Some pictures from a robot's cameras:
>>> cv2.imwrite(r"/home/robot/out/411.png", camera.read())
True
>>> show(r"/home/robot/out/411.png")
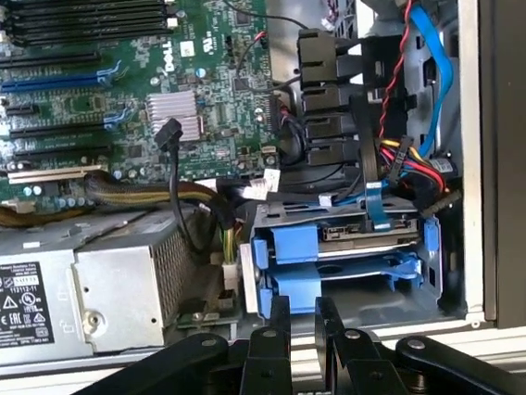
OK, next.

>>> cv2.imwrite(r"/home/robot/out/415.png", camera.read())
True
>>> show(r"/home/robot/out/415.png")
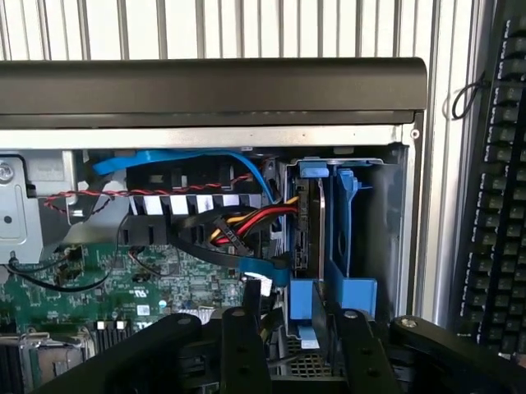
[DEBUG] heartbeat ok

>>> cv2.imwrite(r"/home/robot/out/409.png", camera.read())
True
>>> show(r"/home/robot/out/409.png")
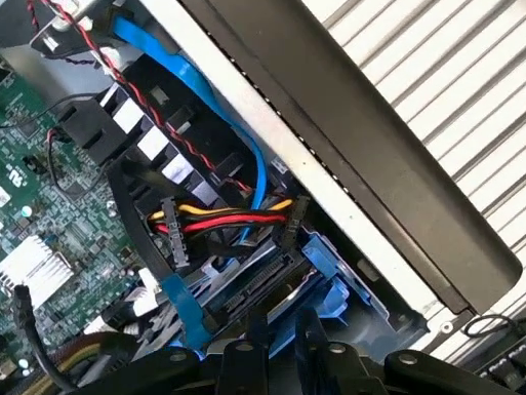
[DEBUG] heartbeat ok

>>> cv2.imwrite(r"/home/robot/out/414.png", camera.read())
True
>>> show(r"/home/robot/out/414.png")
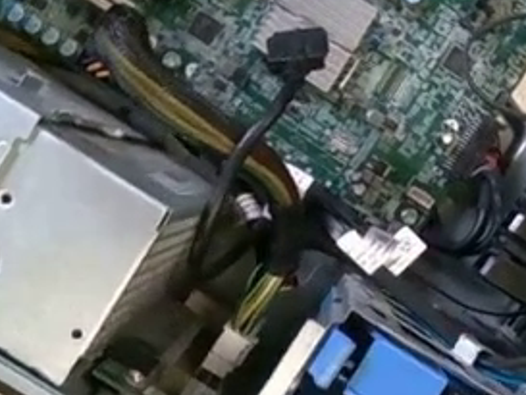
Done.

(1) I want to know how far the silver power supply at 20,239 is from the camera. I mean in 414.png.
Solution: 8.9 inches.
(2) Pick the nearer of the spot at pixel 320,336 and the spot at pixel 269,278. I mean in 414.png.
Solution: The spot at pixel 320,336.
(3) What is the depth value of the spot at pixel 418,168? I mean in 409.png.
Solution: 6.3 inches.
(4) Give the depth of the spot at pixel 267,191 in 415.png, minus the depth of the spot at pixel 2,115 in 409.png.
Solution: -2.3 inches.
